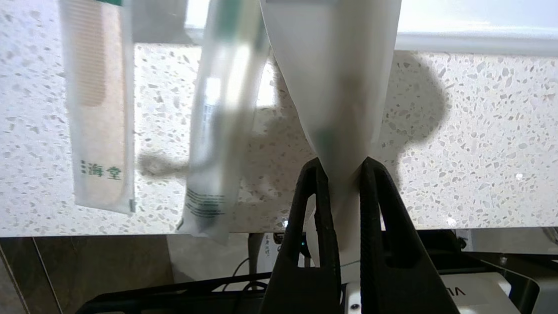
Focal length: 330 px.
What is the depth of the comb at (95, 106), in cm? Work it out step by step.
Actual span ≈ 3.9 cm
Opposite edges: (67, 108), (133, 104)
Span in pixels = √((133 - 67)² + (108 - 104)²) = 66 px
Distance = focal length × actual span / span in pixels = 330 × 3.9 / 66 = 19.5 cm
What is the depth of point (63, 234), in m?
0.230
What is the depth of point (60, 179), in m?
0.212
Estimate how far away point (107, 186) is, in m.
0.212
